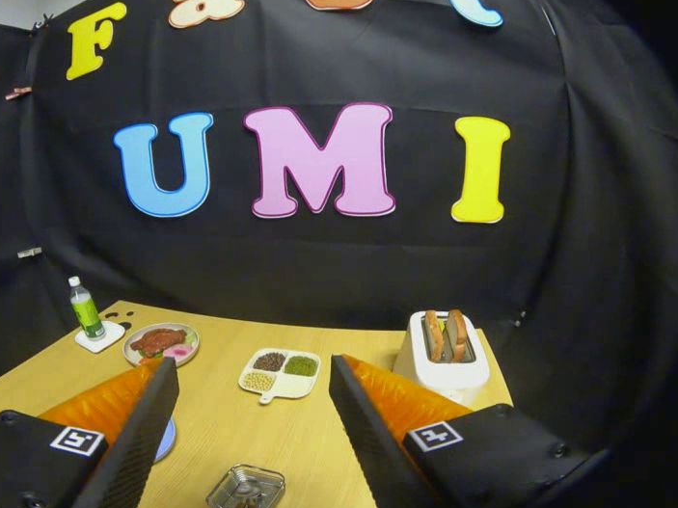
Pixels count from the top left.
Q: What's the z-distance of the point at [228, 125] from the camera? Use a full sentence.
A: Seen from the camera, the point at [228, 125] lies at a depth of 685 mm.
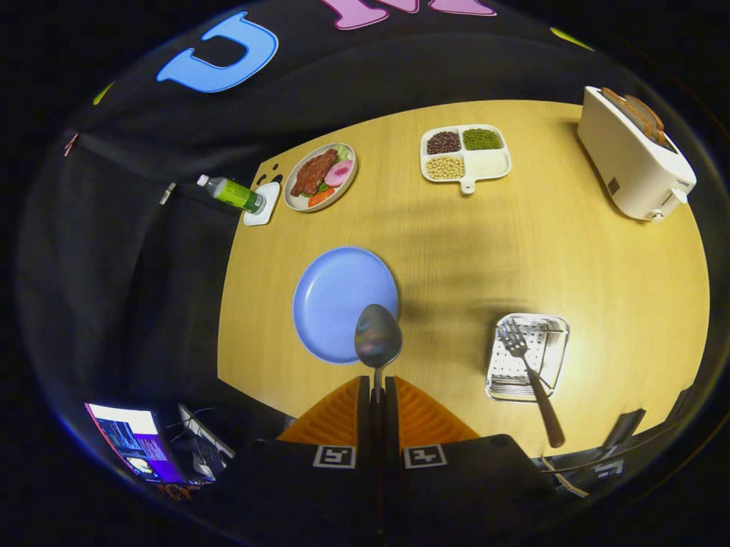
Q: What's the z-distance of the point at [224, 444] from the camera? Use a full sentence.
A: Seen from the camera, the point at [224, 444] lies at a depth of 563 mm.
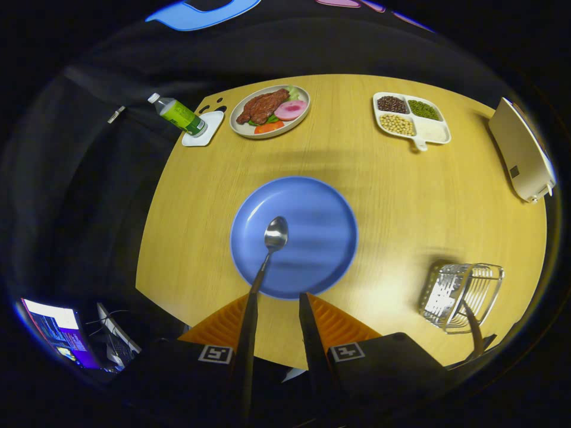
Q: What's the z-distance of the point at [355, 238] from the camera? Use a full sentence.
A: Seen from the camera, the point at [355, 238] lies at a depth of 259 mm.
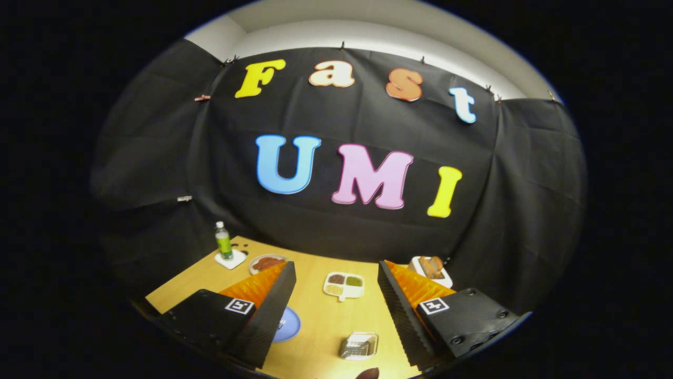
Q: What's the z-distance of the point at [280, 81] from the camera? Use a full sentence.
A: Seen from the camera, the point at [280, 81] lies at a depth of 671 mm.
